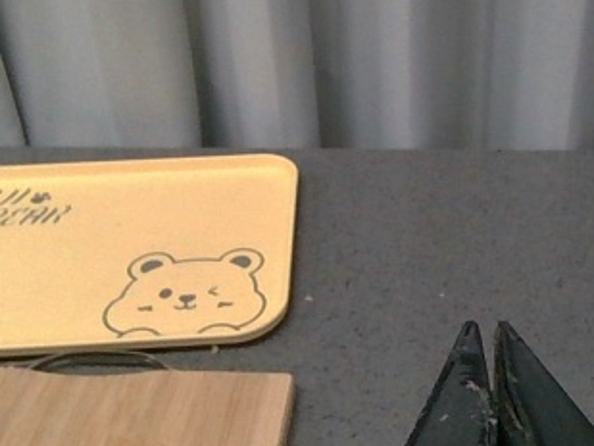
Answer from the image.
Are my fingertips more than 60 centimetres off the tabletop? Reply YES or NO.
NO

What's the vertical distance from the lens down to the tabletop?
approximately 33.6 centimetres

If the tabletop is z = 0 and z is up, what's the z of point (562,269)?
approximately 0.0 centimetres

